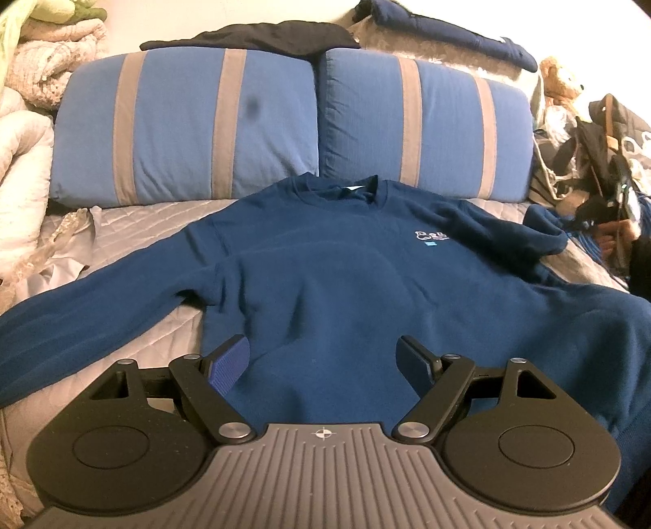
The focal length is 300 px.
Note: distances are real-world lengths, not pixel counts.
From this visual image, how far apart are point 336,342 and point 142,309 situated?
19.2 cm

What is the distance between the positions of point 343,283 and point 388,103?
1.331ft

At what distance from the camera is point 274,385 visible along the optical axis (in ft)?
0.689

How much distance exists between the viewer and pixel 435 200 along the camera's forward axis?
1.814 feet

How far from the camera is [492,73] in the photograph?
0.601 m

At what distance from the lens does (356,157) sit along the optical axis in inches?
21.51

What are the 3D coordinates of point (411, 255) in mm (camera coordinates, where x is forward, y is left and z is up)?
(384, -114, 21)

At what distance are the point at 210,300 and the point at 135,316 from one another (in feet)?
0.266

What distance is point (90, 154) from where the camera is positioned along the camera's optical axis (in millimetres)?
389

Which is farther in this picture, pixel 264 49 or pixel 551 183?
pixel 551 183

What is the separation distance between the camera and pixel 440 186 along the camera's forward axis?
0.587 metres

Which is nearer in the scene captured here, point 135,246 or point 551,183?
point 135,246

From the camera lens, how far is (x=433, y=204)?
1.763 feet

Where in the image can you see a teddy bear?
(564, 79)

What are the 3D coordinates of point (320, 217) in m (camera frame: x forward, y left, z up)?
(0.456, 0.006, 0.082)

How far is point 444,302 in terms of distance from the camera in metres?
0.311

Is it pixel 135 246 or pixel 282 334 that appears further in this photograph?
pixel 135 246

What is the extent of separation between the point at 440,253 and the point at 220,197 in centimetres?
39.7
